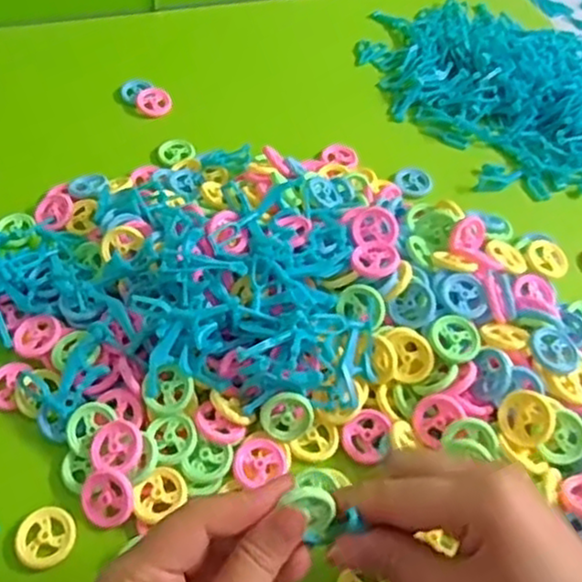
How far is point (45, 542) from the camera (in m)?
0.361
